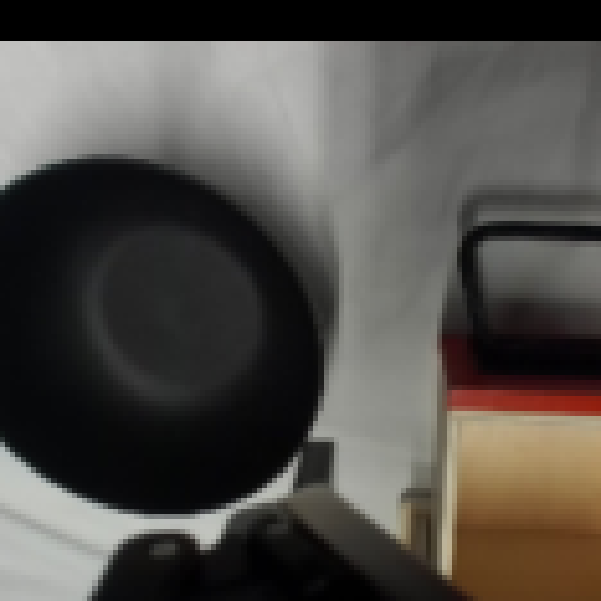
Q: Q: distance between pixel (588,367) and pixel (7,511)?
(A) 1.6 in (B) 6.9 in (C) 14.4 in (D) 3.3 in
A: (C)
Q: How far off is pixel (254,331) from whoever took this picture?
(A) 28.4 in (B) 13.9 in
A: (B)
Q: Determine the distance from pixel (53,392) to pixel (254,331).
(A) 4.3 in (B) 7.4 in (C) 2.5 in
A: (A)
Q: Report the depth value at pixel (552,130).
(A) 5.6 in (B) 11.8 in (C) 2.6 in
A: (B)
